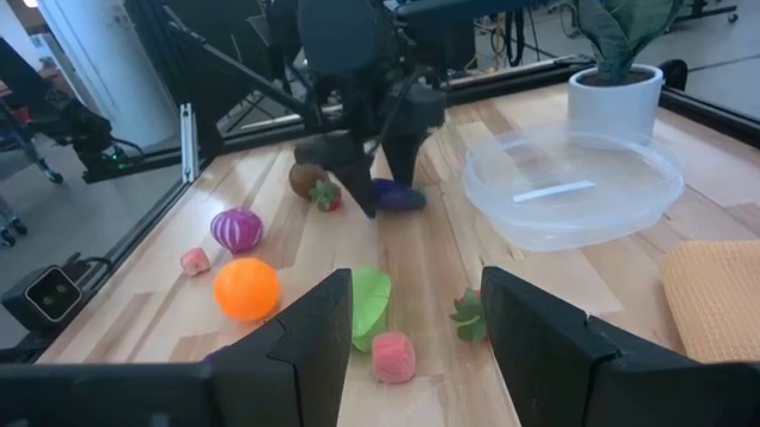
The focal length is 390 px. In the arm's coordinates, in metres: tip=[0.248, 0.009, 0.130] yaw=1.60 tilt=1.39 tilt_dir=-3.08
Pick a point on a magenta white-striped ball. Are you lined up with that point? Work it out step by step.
Magenta white-striped ball: at (235, 224)
Going straight down, the gripper lands: below the picture
Error right in the picture ≈ -0.187 m
Error up in the picture ≈ 0.261 m
Picture right, in the arm's axes = (cos(yaw), sin(yaw)) = (cos(1.60), sin(1.60)) = (-0.029, 1.000)
Picture up, in the arm's axes = (-sin(yaw), cos(yaw)) = (-1.000, -0.029)
Move = error right * picture right + error up * picture up = -0.187 * (-0.029, 1.000) + 0.261 * (-1.000, -0.029) = (-0.256, -0.195) m
Goal = tip + move = (0.248, 0.009) + (-0.256, -0.195) = (-0.008, -0.186) m
Distance to move = sqrt((-0.256)^2 + (-0.195)^2) = 0.322 m
Lined up (within 0.02 m)? 0.322 >= 0.02, so no
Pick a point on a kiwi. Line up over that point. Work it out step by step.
Kiwi: at (299, 179)
Going straight down, the gripper lands: below the picture
Error right in the picture ≈ -0.137 m
Error up in the picture ≈ 0.361 m
Picture right, in the arm's axes = (cos(yaw), sin(yaw)) = (cos(1.60), sin(1.60)) = (-0.029, 1.000)
Picture up, in the arm's axes = (-sin(yaw), cos(yaw)) = (-1.000, -0.029)
Move = error right * picture right + error up * picture up = -0.137 * (-0.029, 1.000) + 0.361 * (-1.000, -0.029) = (-0.357, -0.147) m
Goal = tip + move = (0.248, 0.009) + (-0.357, -0.147) = (-0.109, -0.138) m
Distance to move = sqrt((-0.357)^2 + (-0.147)^2) = 0.386 m
Lined up before the move (within 0.02 m)? 0.386 >= 0.02, so no
